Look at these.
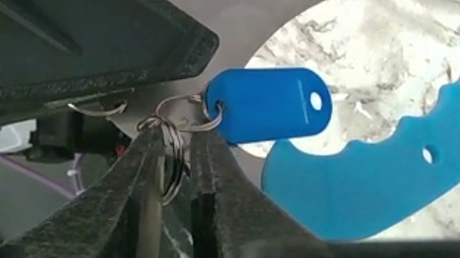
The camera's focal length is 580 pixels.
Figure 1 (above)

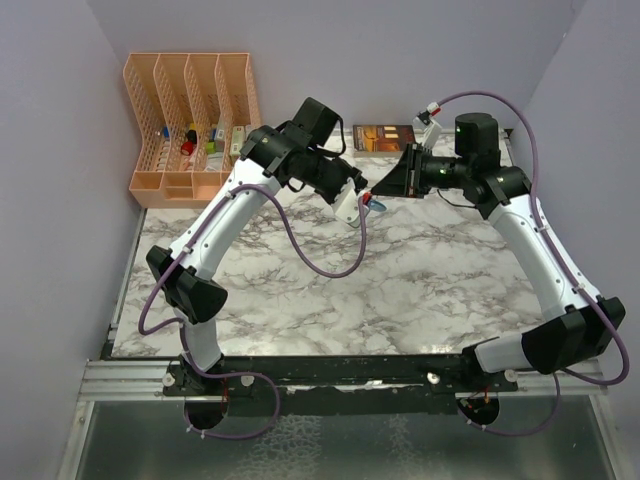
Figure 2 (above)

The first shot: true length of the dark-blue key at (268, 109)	4 cm
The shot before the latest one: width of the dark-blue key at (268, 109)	2 cm
